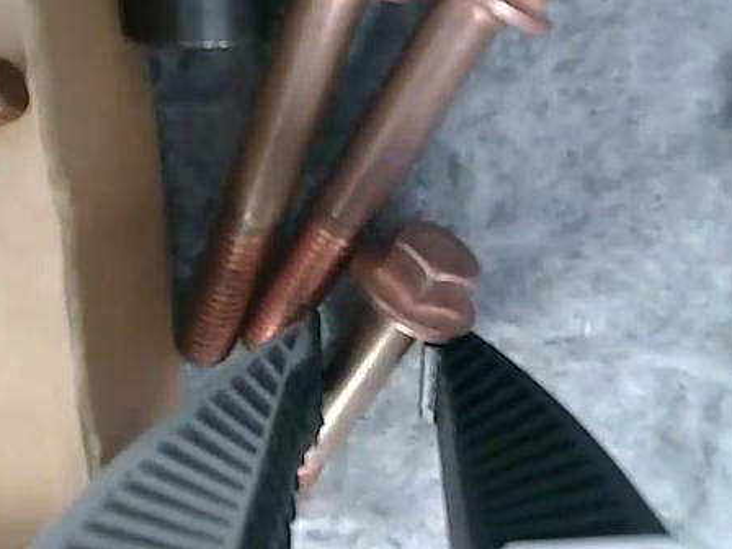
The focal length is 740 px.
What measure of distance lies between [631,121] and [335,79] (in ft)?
0.156

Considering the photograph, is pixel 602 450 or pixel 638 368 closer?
pixel 602 450

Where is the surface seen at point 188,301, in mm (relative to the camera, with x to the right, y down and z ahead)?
(-32, 5, 135)

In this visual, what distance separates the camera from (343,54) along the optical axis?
0.363 ft

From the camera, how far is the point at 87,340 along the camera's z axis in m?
0.100

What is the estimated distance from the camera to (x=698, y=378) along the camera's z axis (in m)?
0.131

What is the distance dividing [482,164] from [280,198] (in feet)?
0.112

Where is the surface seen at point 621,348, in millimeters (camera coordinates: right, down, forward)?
(46, 13, 131)

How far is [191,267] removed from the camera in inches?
5.50

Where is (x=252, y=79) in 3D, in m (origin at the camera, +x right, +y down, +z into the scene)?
(-0.019, -0.033, 0.125)

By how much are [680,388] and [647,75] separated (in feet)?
0.187

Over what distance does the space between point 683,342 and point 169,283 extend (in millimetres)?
93

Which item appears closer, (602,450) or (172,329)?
(602,450)

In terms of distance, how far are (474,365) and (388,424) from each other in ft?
0.112

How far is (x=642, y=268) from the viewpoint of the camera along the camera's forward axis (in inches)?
4.92

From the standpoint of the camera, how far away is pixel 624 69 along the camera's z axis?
113 millimetres

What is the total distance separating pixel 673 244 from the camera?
122 mm

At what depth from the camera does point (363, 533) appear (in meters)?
0.149

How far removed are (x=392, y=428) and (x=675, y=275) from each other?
2.29 inches

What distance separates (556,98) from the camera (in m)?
0.116
